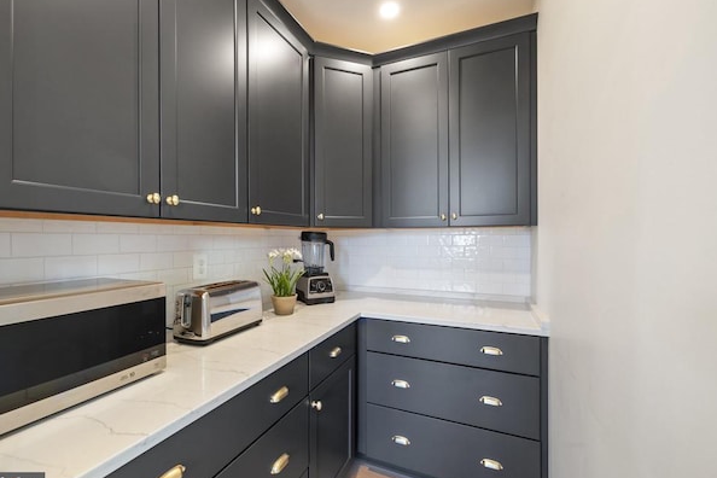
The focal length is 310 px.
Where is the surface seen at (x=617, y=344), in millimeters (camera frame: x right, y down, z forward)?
(550, 225, 687)

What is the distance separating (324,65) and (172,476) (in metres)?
2.04

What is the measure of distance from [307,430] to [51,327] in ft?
3.20

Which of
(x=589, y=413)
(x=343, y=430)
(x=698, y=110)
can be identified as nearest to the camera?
(x=698, y=110)

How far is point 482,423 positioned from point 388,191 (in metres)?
1.40

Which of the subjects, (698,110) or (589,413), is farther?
(589,413)

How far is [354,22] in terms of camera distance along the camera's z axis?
193 centimetres

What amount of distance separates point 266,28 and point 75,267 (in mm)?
1292

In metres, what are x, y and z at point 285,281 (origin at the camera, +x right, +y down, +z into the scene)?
(-0.42, 0.24, 1.76)

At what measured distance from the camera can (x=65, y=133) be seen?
2.40 ft

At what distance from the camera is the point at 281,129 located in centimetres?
159

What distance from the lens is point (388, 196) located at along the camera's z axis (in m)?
2.07

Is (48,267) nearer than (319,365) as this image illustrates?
Yes

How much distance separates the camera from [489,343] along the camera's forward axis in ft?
5.27

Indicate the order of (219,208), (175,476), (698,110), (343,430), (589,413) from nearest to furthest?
(698,110)
(175,476)
(589,413)
(219,208)
(343,430)

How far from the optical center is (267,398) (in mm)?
1046

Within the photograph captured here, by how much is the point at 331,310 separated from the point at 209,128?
1167 mm

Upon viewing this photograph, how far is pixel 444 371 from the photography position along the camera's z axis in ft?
5.49

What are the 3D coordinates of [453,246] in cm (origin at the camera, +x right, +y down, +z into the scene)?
(67, 6, 227)

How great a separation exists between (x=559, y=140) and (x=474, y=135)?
2.21 feet

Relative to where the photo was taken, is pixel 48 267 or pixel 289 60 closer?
pixel 48 267

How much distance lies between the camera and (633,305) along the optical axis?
621mm

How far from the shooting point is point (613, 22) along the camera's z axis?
72cm
